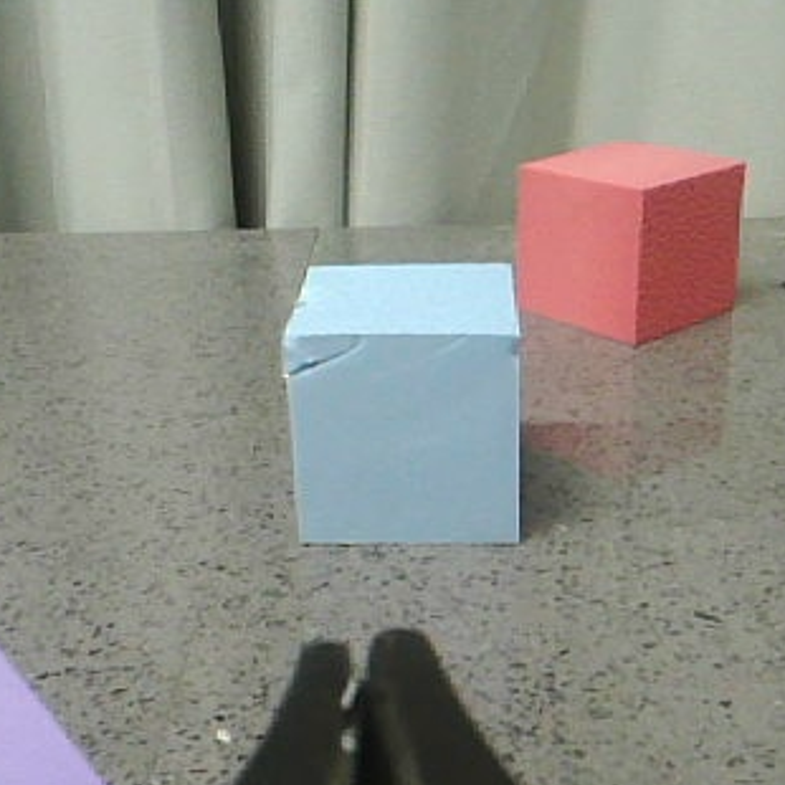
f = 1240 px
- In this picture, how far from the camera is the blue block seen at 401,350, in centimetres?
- The blue block seen at 401,350 sits about 31.7 centimetres away.
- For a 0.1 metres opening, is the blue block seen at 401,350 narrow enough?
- yes
